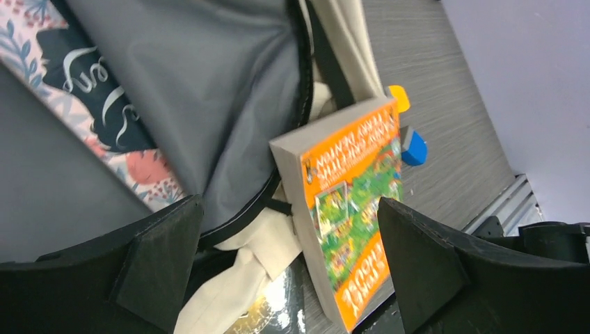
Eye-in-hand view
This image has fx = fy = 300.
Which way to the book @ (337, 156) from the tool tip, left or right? right
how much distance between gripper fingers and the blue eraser about 34.2 centimeters
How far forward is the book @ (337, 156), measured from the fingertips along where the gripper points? about 9.1 centimeters
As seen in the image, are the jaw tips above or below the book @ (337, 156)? below
